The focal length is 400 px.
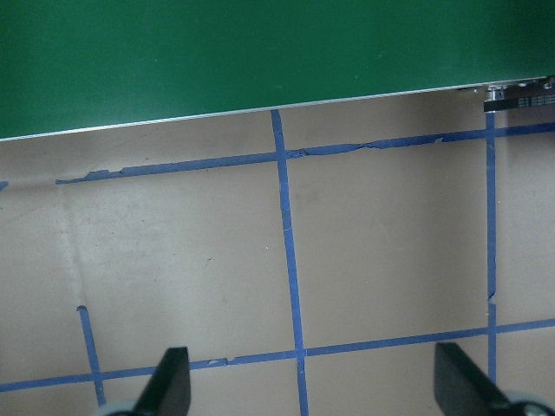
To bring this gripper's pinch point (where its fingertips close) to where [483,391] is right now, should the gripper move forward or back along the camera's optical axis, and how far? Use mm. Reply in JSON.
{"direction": "back", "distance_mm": 49}

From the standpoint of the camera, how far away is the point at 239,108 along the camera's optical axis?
1.200ft

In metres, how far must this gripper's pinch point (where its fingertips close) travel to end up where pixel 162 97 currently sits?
0.281

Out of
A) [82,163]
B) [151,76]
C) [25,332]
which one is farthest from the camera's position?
[25,332]

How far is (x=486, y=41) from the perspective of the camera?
14.37 inches

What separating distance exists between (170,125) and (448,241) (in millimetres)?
343

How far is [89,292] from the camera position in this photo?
46.5 cm

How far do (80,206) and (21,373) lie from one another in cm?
21.9

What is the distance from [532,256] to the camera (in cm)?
48.0

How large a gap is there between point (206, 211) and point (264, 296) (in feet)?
0.400

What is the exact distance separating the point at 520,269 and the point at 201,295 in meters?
0.382

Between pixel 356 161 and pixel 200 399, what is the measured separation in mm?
343

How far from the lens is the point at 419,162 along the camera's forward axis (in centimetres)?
45.5

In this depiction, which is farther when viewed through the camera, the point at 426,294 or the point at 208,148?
the point at 426,294

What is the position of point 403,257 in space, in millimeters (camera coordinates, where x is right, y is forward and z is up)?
(146, 474, -58)

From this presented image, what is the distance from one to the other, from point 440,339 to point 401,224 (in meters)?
0.155

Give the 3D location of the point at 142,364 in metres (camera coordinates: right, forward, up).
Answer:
(-0.164, 0.483, -0.188)

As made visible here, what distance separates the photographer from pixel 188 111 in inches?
14.34

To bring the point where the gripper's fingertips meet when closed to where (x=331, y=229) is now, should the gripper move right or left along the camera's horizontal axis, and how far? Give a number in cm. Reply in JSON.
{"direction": "right", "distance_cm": 4.9}

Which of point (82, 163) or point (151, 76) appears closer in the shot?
point (151, 76)

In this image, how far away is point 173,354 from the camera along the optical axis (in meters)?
0.138

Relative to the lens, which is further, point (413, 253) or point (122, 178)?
point (413, 253)

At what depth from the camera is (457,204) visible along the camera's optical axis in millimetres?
465

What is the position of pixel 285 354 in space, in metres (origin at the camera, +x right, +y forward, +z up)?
(0.008, 0.489, -0.178)

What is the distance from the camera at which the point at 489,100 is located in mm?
408

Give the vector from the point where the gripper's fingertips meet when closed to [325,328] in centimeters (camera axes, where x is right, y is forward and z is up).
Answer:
(4.4, 32.5, -8.8)

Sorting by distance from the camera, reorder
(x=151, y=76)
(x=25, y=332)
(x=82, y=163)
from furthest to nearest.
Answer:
(x=25, y=332)
(x=82, y=163)
(x=151, y=76)
